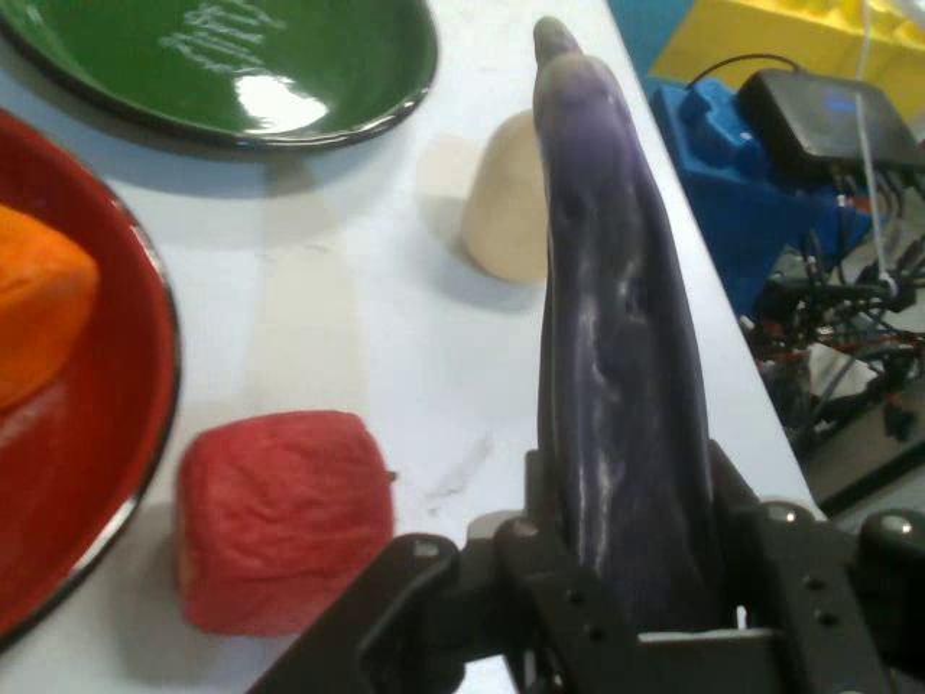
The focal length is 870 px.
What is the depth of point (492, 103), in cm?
51.1
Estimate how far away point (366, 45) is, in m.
0.483
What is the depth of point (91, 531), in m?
0.250
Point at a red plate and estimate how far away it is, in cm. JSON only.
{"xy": [81, 444], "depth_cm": 29.4}
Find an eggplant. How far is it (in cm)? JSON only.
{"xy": [622, 418], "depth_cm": 16.9}
